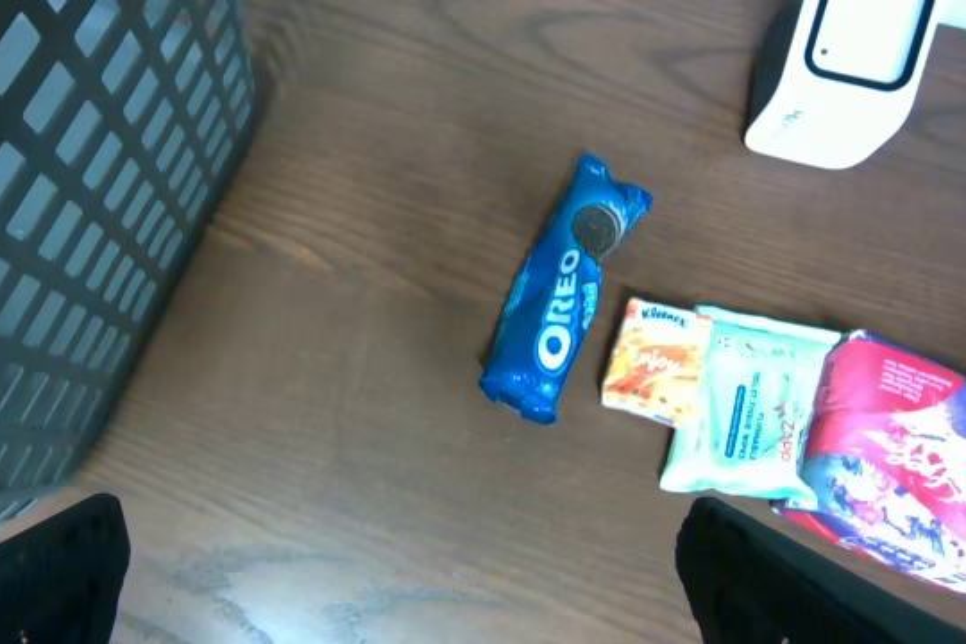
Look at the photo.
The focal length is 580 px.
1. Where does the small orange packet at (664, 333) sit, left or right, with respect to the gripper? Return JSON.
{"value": "right"}
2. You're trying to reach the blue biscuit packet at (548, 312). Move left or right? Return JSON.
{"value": "right"}
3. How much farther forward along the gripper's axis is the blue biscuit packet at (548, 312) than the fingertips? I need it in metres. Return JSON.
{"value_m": 0.273}
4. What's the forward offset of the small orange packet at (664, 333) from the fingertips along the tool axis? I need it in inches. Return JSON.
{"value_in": 10.2}
